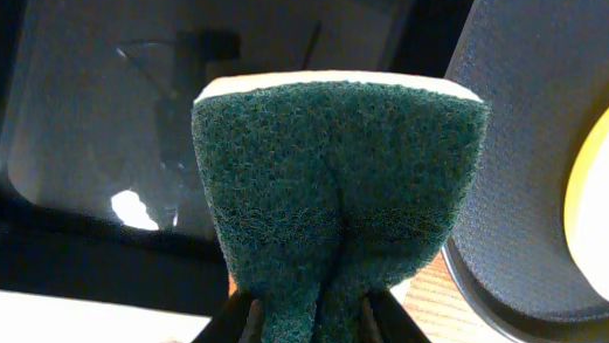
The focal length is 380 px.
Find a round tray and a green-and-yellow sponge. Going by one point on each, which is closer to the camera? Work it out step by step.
Round tray: at (553, 52), depth: about 23.4 cm
Green-and-yellow sponge: at (337, 180), depth: about 7.8 cm
Depths: 7.8 < 23.4
Closer to the camera: green-and-yellow sponge
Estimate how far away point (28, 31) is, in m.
0.161
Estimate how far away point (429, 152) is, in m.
0.076
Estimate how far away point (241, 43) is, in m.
0.186
